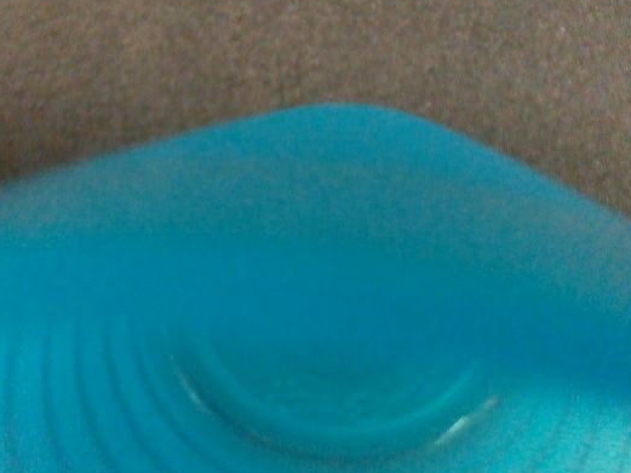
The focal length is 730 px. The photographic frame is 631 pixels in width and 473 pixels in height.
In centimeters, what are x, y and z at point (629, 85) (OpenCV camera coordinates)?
(5.6, -2.7, 13.3)

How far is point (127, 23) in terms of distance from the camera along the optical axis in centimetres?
13.2

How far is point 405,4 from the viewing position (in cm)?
13.2

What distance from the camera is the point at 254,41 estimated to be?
132 millimetres

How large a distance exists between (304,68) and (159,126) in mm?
28

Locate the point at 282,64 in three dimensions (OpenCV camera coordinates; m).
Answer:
(-0.006, -0.031, 0.132)

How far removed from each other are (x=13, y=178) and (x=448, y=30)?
0.082m

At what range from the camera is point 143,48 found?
0.432ft

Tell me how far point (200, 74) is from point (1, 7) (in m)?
0.037

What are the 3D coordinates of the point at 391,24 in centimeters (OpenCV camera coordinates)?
(1.4, -3.8, 13.2)

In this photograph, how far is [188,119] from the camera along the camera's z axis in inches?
5.20

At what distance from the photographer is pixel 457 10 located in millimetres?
133

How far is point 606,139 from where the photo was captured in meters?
0.133

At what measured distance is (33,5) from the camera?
131mm

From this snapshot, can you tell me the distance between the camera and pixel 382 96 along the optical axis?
0.435 feet

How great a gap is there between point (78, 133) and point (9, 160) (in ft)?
0.043

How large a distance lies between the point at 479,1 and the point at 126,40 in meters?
0.063
